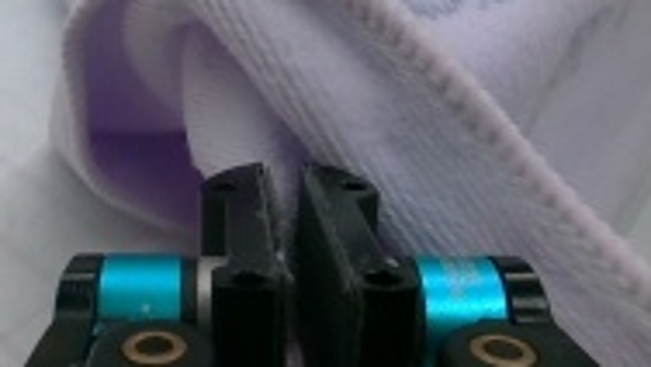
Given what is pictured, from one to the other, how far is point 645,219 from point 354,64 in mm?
167

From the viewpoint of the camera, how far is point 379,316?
79 mm

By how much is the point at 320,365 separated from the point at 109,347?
2.9 cm

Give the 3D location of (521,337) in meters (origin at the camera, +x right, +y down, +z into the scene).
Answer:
(0.019, 0.015, 0.077)

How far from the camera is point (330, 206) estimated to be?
0.10 m

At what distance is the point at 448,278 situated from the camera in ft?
0.28

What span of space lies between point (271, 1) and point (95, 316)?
55mm

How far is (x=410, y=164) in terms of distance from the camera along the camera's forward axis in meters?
0.11

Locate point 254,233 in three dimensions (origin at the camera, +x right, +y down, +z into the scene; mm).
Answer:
(-9, 6, 89)

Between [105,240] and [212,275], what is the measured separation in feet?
0.39

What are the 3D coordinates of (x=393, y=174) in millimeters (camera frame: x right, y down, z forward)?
(9, -1, 114)

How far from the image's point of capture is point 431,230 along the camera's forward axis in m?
0.11

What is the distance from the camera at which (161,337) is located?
7.0 cm

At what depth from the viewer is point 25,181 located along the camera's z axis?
0.655 feet

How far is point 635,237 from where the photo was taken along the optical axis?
9.52 inches

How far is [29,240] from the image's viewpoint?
185 mm
